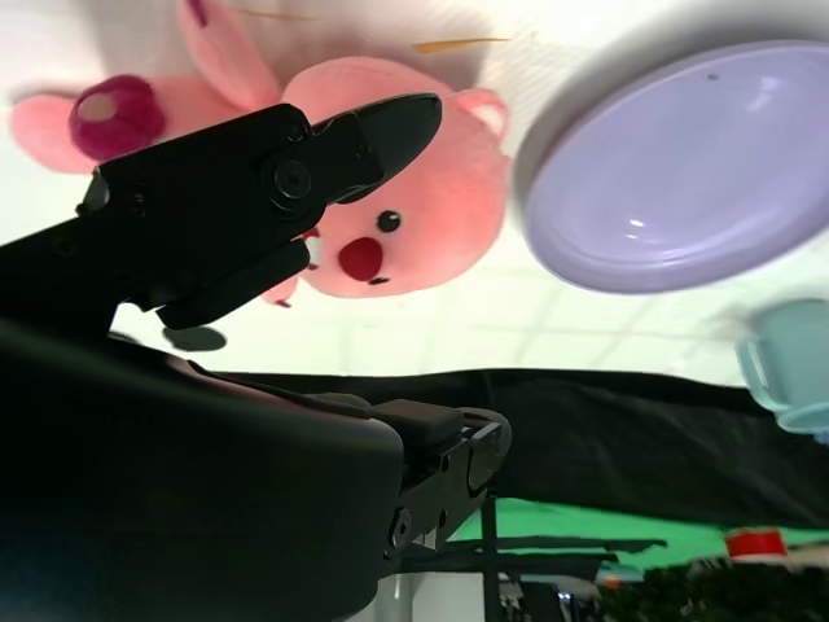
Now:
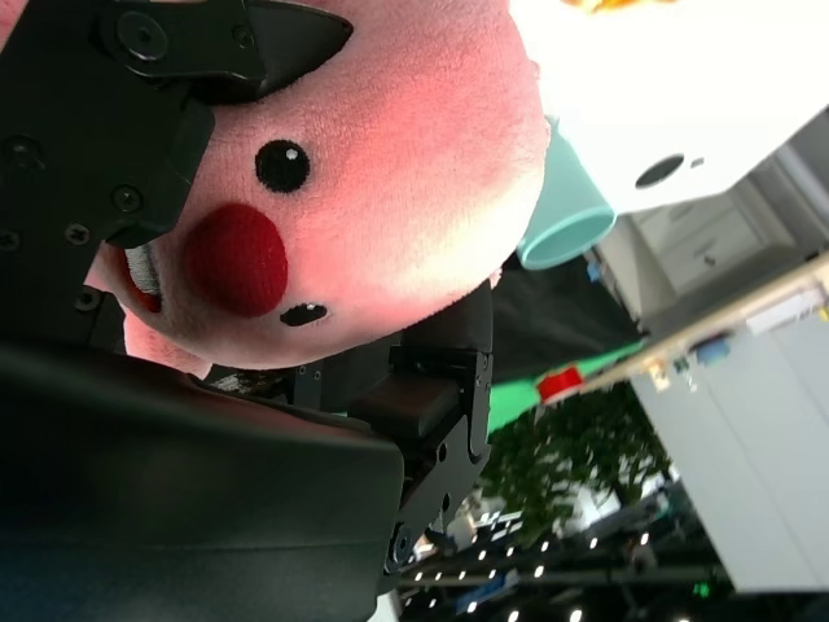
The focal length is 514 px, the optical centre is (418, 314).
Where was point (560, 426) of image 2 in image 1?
[718, 592]
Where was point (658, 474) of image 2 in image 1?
out of view
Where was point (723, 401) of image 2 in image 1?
out of view
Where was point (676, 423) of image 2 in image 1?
out of view
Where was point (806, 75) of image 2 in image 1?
out of view
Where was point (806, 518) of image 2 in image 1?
out of view
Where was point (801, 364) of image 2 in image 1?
out of view
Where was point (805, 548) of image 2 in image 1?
out of view
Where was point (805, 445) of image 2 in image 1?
out of view
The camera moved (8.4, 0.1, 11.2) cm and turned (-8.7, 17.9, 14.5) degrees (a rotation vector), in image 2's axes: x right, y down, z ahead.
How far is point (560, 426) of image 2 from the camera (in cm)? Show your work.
Same point in image 1: (718, 592)
Lens distortion: small
Without the rotation = (718, 592) rotated by (8.7, -17.9, -14.5) degrees = (561, 422)
Parallax in y = 422 - 426 = -4 px, too small to triangulate
Estimated depth ≈ 449.9 cm
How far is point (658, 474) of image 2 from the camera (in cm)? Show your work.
Same point in image 1: out of view, so can't triangulate
Estimated depth ≈ 421.8 cm
